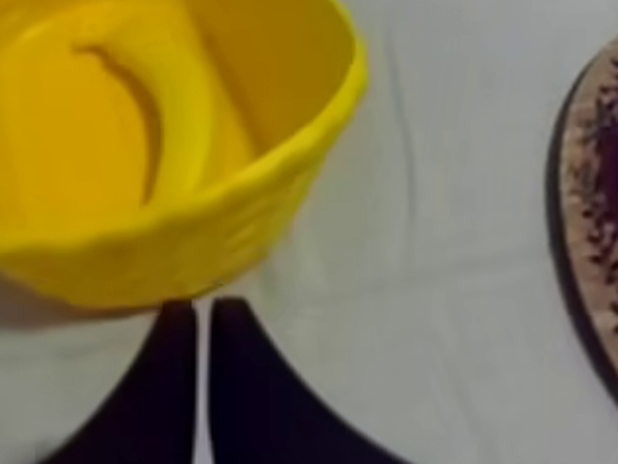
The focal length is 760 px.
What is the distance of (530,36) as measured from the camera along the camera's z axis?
1.497 feet

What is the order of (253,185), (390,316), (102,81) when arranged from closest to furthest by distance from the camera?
(253,185) < (390,316) < (102,81)

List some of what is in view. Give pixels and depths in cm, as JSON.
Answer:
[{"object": "yellow basket", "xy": [122, 253], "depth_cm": 27.3}]

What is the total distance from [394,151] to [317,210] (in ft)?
0.185

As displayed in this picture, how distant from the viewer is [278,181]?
287mm

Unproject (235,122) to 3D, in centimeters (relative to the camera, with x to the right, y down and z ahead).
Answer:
(-4.0, -6.0, 41.0)

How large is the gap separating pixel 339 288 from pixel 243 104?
0.115 meters

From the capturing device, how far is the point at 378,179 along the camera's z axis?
40.6 centimetres

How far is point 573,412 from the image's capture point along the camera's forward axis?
351mm

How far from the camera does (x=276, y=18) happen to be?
353 millimetres

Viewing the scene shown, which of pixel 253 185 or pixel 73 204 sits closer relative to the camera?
pixel 253 185

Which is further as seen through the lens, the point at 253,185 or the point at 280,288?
the point at 280,288

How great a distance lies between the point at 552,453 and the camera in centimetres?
34.1

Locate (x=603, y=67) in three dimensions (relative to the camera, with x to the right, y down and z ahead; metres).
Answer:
(0.183, -0.097, 0.431)

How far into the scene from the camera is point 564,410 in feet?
1.152

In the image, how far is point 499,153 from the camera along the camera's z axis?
0.416 meters

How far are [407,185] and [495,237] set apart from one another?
0.055 metres

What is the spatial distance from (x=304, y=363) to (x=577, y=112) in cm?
21.1
